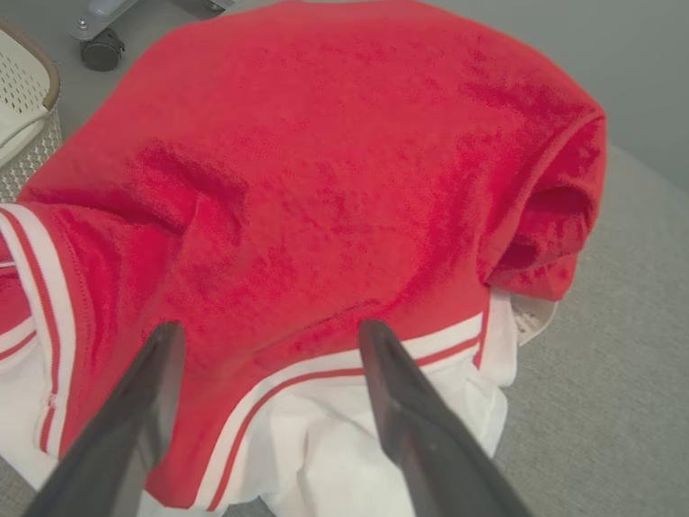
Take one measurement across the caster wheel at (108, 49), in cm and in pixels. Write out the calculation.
Actual size ≈ 6.6 cm
Edge pixels: (84, 62), (122, 42)
Apparent size = √((122 - 84)² + (62 - 42)²) = 43 px
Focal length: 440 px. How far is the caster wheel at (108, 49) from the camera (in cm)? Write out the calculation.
Distance from the camera = focal length · actual size / apparent size = 440 · 6.6 / 43 = 67.5 cm
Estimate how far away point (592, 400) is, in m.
0.236
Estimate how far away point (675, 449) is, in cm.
23.7
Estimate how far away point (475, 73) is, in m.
0.166
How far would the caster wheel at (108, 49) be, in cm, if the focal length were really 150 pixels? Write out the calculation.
Distance from the camera = focal length · actual size / apparent size = 150 · 6.6 / 43 = 23.0 cm
